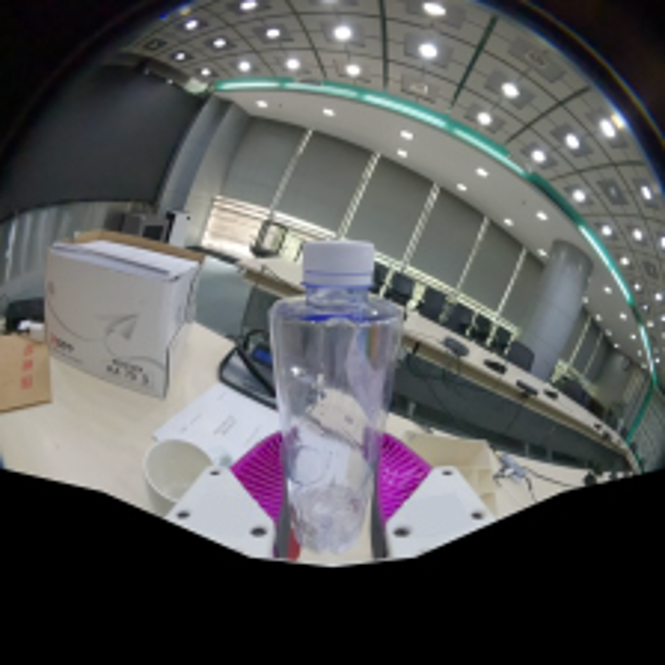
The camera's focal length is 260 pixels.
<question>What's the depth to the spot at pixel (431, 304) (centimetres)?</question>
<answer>Depth: 475.8 cm.</answer>
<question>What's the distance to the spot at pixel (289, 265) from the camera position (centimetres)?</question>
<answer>It's about 215.8 cm away.</answer>
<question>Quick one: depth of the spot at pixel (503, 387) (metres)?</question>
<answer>1.570 m from the camera.</answer>
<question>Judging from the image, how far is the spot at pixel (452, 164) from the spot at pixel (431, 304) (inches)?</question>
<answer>~104.8 in</answer>
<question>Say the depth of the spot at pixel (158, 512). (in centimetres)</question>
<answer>17.6 cm.</answer>
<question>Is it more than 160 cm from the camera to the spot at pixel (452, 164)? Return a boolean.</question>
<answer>true</answer>
